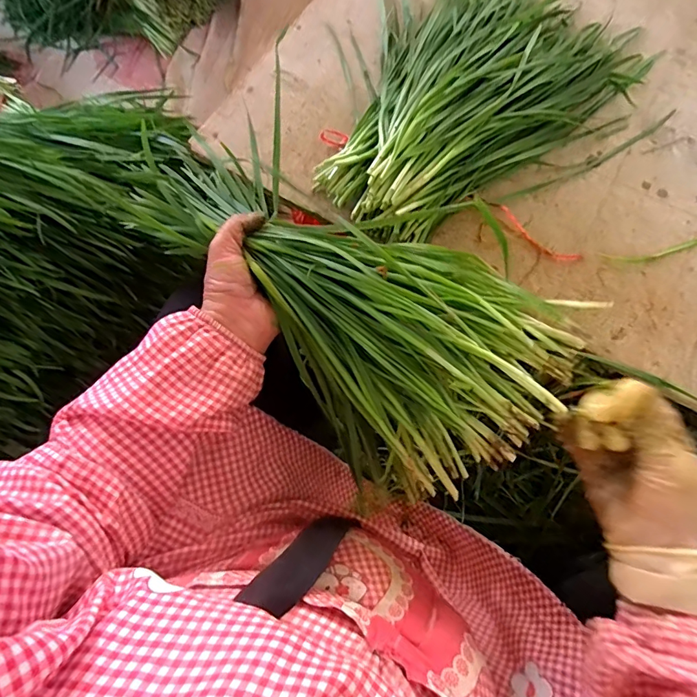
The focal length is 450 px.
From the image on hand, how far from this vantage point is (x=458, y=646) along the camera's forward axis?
309 mm

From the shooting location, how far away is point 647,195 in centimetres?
49.7

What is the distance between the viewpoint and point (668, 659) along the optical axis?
0.244 metres

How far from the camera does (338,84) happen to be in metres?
0.556

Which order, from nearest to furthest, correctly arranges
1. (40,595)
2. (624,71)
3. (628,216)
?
(40,595)
(628,216)
(624,71)

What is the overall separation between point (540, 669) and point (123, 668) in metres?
0.297

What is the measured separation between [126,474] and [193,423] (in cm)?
5.5

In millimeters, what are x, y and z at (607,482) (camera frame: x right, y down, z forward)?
(183, 94, 315)

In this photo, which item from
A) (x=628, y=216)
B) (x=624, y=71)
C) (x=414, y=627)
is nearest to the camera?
(x=414, y=627)

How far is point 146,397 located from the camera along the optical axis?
30.5 cm

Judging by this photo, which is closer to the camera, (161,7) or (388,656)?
(388,656)

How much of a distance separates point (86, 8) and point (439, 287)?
1.222 metres

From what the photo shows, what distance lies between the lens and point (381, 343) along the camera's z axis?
0.339m

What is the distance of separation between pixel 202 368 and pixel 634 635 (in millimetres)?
318

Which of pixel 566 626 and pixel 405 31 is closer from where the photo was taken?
pixel 566 626

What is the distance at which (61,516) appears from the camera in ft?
0.879

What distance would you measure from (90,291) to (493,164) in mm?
527

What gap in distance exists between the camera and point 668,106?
0.539 metres

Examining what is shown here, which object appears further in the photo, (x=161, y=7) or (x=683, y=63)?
(x=161, y=7)

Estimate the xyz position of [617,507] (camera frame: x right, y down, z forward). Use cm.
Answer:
(17.7, 10.5, 29.5)

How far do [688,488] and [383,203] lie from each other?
327mm

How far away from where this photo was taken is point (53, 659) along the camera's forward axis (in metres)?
0.156

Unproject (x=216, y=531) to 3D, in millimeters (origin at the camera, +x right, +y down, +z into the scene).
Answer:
(-105, 146, 357)
